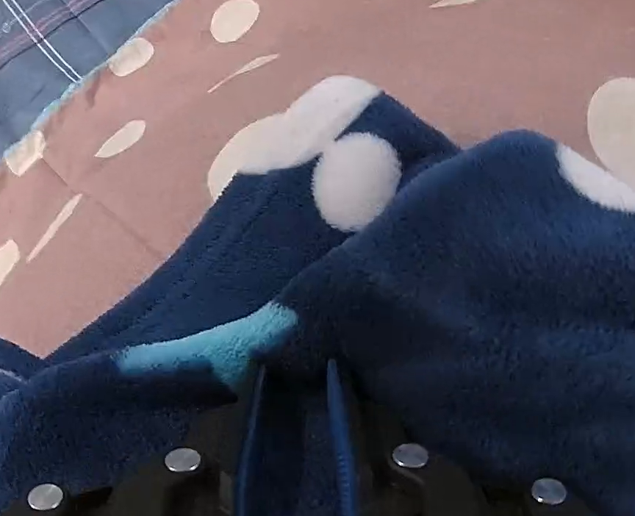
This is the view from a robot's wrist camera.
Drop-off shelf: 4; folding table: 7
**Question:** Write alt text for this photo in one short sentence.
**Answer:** A robot gripper reaches into a rumpled, soft navy cloth lying on a pink sheet with cream spots.

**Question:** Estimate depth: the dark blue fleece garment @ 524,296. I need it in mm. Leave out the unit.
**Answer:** 99

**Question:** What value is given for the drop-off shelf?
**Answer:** 4

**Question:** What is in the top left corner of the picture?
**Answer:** It is a piece of blue-grey fabric with pale stripes.

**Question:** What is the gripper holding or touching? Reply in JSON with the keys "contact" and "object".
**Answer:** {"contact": true, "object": "dark blue fleecy fabric"}

